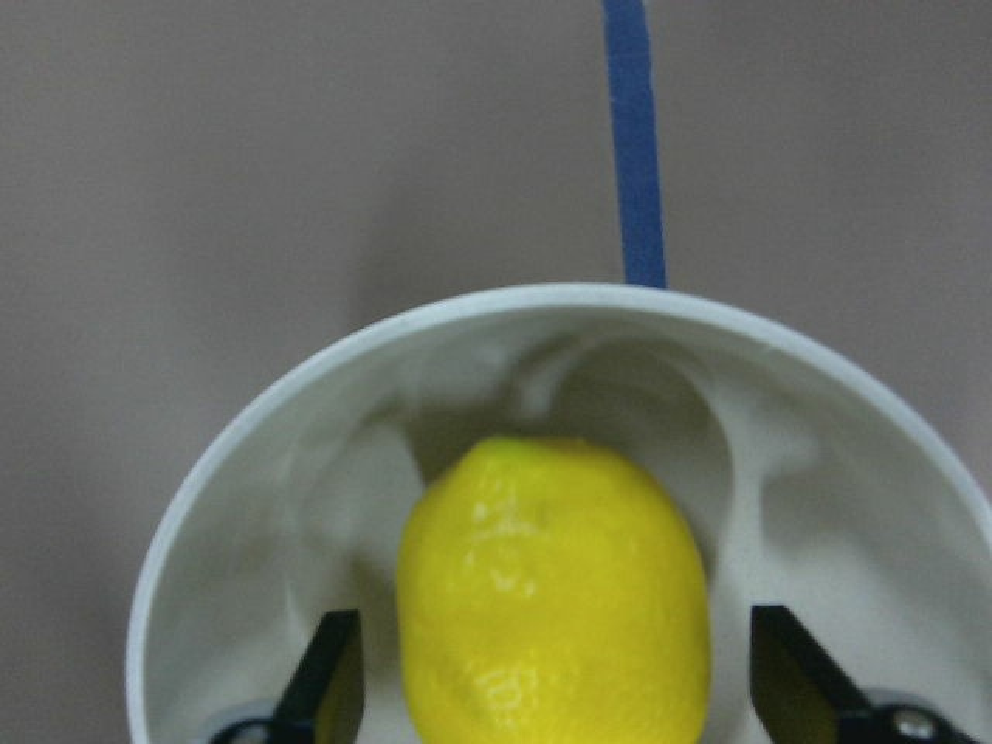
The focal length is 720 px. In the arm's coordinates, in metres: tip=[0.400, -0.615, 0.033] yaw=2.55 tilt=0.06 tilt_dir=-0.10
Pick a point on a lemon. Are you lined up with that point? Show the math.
Lemon: pixel (552, 580)
Where the gripper would land: (552, 633)
Gap right in the picture ≈ 0.000 m
Gap up in the picture ≈ 0.021 m
Picture right, in the arm's axes = (cos(yaw), sin(yaw)) = (cos(2.55), sin(2.55)) = (-0.830, 0.558)
Picture up, in the arm's axes = (-sin(yaw), cos(yaw)) = (-0.558, -0.830)
Move = gap right × picture right + gap up × picture up = 0.000 × (-0.830, 0.558) + 0.021 × (-0.558, -0.830) = (-0.012, -0.017) m
Target = tip + move = (0.400, -0.615) + (-0.012, -0.017) = (0.388, -0.632) m
Length of the move = √((-0.012)² + (-0.017)²) = 0.021 m
Lined up (within 0.02 m)? 0.021 ≥ 0.02, so no
